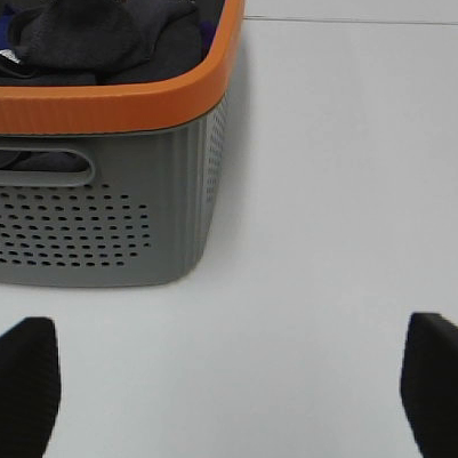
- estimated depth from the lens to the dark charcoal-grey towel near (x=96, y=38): 445 mm
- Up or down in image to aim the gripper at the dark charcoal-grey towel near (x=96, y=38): up
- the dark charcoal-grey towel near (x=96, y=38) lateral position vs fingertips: left 99 mm
